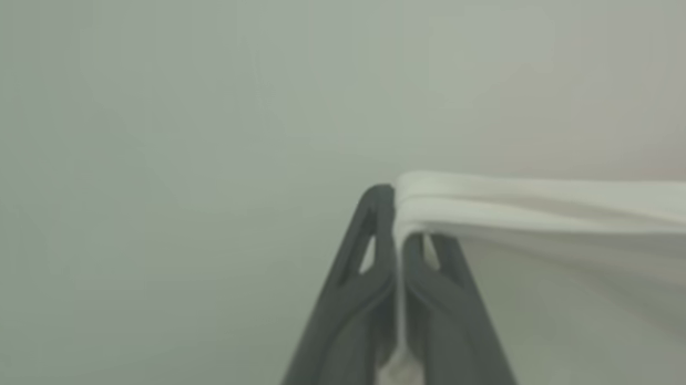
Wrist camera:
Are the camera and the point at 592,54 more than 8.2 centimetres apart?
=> yep
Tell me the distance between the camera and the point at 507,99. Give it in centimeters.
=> around 16.8 centimetres
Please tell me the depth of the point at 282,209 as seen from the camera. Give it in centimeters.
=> around 19.4 centimetres
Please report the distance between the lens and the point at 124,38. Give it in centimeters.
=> around 17.5 centimetres
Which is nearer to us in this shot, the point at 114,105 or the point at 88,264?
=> the point at 114,105
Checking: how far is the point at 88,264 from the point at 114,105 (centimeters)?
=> around 6.7 centimetres
